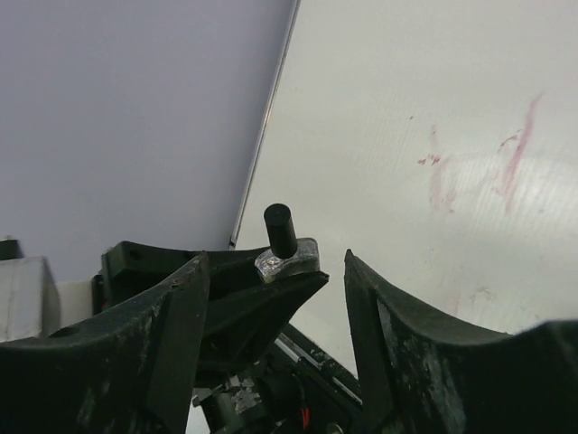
Can you tell me the distance from the gripper's fingers to the bottle? Measure in m. Answer in JSON. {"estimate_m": 0.057}
